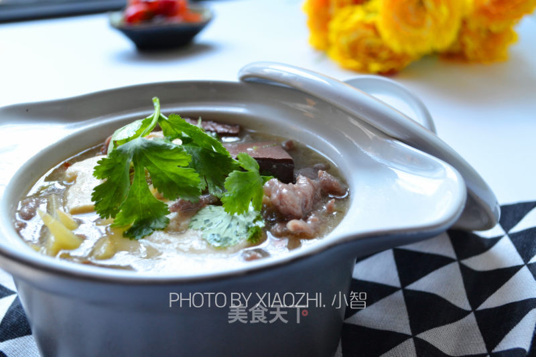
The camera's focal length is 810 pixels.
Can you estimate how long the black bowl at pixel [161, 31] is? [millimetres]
75 millimetres
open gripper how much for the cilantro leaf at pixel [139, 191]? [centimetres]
4.3 centimetres
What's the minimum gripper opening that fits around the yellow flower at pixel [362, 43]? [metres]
0.058 metres
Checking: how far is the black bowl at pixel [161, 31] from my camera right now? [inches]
24.5 inches
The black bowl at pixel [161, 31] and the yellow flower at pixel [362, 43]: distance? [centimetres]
15.7 centimetres
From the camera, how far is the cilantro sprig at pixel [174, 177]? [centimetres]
33.4 centimetres
